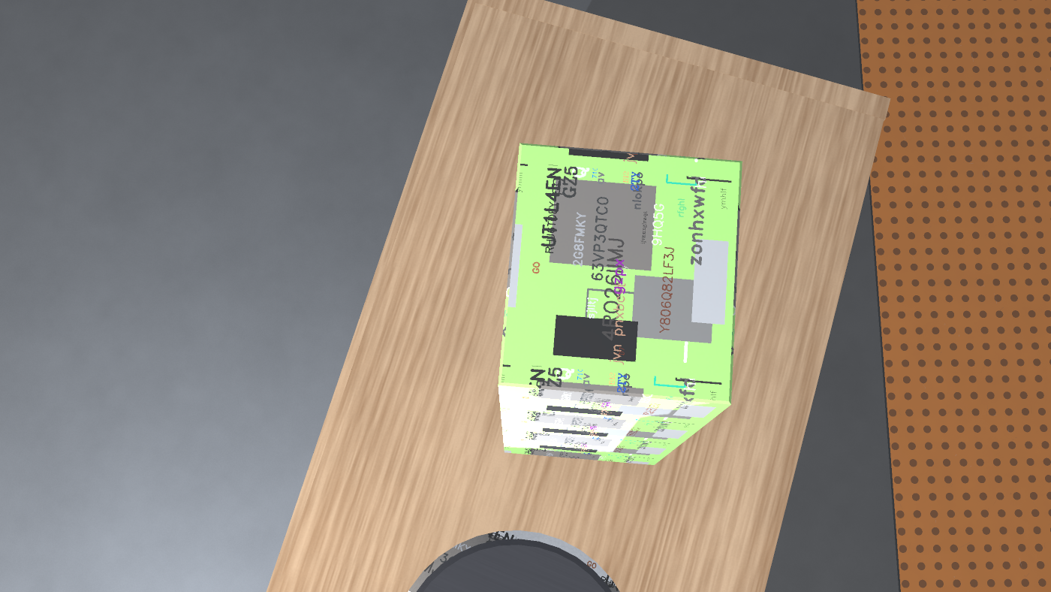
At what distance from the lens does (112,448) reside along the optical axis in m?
0.864

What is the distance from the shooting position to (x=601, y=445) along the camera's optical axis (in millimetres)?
479

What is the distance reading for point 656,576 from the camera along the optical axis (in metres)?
0.530

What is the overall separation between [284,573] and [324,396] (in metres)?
0.349

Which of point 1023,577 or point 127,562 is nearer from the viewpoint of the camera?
point 127,562

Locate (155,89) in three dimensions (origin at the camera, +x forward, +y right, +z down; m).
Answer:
(0.923, -0.278, -0.155)

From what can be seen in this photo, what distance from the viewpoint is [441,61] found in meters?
0.930

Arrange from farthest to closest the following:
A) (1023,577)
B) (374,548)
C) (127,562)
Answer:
(1023,577), (127,562), (374,548)

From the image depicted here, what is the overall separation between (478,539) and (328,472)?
0.134 metres

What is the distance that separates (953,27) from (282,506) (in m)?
1.477

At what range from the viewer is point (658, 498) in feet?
1.764

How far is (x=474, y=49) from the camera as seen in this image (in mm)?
583

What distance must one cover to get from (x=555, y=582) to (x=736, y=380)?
17.8cm

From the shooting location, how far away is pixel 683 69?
0.582 m

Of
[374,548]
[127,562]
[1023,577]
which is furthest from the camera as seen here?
[1023,577]

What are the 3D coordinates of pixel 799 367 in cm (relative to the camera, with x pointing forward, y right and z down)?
(55.1, 12.3, 3.2)

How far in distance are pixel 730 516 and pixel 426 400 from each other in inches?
5.62

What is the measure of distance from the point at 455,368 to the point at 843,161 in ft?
0.669

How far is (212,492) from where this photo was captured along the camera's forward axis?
2.814 ft

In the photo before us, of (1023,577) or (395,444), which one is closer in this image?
(395,444)

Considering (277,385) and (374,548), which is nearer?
(374,548)

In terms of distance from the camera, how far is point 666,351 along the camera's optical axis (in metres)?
0.350

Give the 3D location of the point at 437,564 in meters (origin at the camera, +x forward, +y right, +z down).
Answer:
(0.422, -0.030, 0.092)
